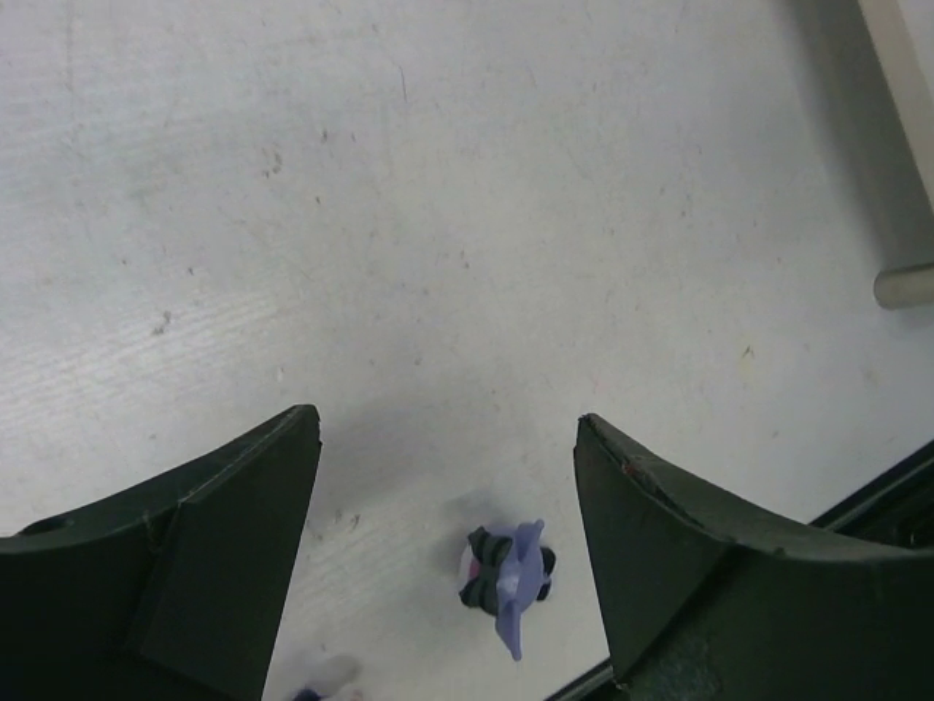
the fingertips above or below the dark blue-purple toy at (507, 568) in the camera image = above
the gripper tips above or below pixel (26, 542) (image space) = above
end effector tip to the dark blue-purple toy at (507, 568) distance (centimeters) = 9.8
